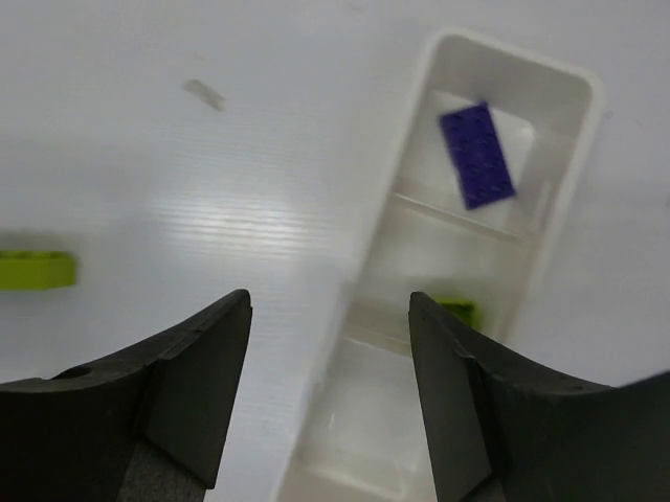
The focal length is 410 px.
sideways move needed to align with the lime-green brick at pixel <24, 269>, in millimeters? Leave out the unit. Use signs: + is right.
-192
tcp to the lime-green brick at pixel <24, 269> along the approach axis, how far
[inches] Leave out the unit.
2.7
